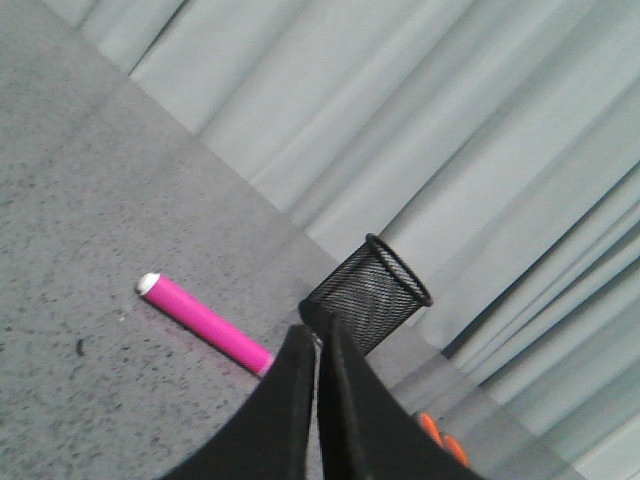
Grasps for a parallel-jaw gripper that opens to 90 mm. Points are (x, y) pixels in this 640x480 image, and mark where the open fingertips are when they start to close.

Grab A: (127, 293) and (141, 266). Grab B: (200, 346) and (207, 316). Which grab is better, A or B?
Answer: B

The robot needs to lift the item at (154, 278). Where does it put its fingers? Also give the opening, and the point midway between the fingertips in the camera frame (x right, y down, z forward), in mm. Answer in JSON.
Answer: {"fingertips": [[174, 347], [181, 284]], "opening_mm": 62, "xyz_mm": [-86, 56, 300]}

